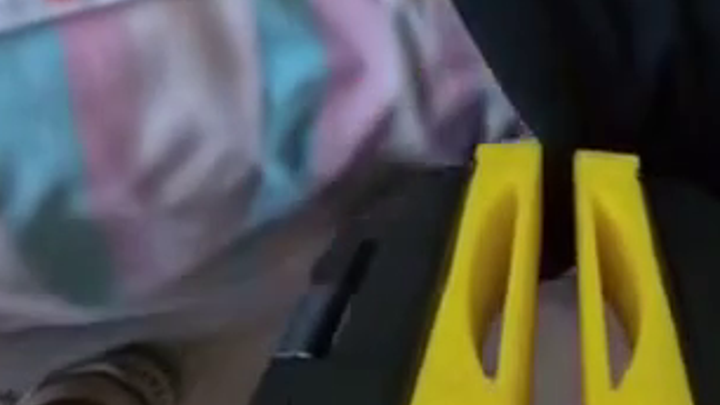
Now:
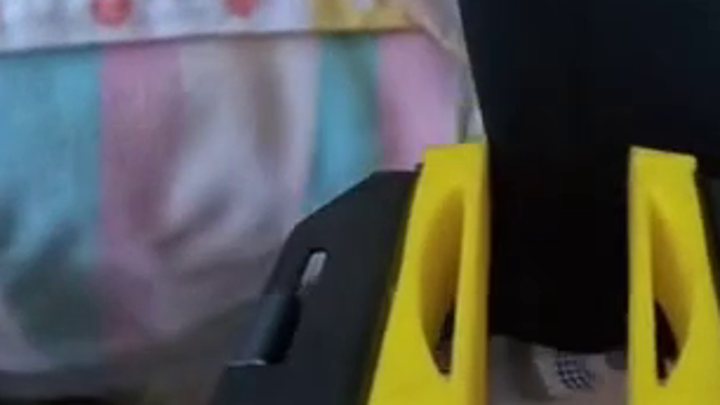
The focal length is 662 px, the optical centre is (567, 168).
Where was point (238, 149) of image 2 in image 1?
[195, 90]
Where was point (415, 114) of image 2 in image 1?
[357, 35]
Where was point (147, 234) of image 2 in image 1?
[127, 177]
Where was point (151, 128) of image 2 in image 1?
[114, 82]
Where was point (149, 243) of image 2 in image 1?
[131, 185]
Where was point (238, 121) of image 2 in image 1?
[191, 64]
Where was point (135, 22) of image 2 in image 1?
out of view
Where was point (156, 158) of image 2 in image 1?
[123, 108]
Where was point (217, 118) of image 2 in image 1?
[171, 65]
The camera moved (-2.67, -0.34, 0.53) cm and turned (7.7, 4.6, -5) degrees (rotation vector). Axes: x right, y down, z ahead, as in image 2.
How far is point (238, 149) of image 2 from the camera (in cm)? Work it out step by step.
Match in image 1: (195, 90)
Lens distortion: too large to triangulate
Estimated depth: about 12.0 cm
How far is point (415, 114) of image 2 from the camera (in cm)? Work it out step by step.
Match in image 1: (357, 35)
Lens distortion: too large to triangulate
Estimated depth: about 14.1 cm
